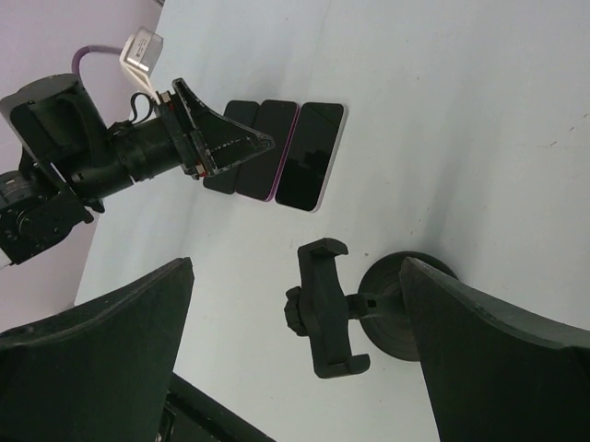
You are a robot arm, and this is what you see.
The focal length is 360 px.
Query: How far from point (312, 115) is point (495, 250)? (in millimeters)
Result: 285 mm.
Query: Would point (436, 98) be more than 500 mm from the camera in this shot? Return a boolean.
Result: False
Query: Find out if point (508, 142) is farther than 300 mm from the camera
Return a boolean.
Result: True
Query: Please identify which of point (312, 115) and point (160, 339) is nearest the camera.
Result: Point (160, 339).
Query: In this picture, how far from the camera is point (516, 32)? (in millimeters)
Result: 376 mm.
Query: Would you say point (495, 250) sits under 700 mm away from the camera? Return a boolean.
Result: True
